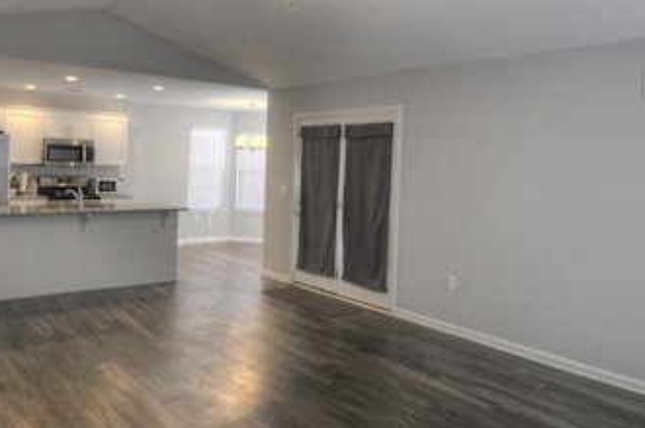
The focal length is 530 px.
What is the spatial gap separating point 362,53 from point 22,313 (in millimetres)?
4105

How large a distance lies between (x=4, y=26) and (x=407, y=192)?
165 inches

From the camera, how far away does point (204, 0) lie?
4525 mm

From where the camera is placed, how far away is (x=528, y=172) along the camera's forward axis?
14.7 feet

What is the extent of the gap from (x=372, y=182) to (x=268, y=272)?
2.15 meters

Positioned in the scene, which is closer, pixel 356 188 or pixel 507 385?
pixel 507 385

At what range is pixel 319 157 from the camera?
6309 millimetres

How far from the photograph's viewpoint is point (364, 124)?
576cm

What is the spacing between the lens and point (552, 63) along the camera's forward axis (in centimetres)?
429

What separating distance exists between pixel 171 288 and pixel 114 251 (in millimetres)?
784

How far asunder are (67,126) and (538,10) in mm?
6772

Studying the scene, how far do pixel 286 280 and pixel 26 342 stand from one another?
327 cm

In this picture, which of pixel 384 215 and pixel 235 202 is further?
pixel 235 202

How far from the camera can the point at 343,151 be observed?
6.03 metres

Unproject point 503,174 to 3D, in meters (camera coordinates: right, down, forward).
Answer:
(1.51, -0.36, 4.65)

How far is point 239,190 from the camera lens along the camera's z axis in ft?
32.6

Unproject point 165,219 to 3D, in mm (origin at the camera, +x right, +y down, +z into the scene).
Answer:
(-1938, 54, 6309)

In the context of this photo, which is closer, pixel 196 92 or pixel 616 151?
pixel 616 151

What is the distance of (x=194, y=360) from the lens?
13.1ft

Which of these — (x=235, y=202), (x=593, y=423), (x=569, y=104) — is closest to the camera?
(x=593, y=423)

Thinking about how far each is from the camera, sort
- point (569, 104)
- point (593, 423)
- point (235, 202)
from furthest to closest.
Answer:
1. point (235, 202)
2. point (569, 104)
3. point (593, 423)

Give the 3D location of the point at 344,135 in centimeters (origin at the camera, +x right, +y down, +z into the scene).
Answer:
(23, -91, 599)

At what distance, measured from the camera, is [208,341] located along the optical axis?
4.43 meters
